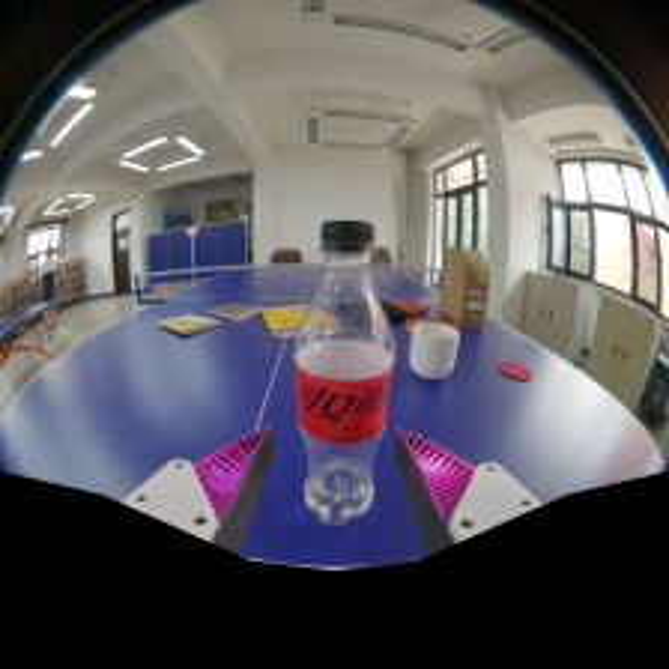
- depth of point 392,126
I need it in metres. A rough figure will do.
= 3.9
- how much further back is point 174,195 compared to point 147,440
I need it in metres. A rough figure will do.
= 6.4
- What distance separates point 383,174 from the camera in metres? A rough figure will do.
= 5.6
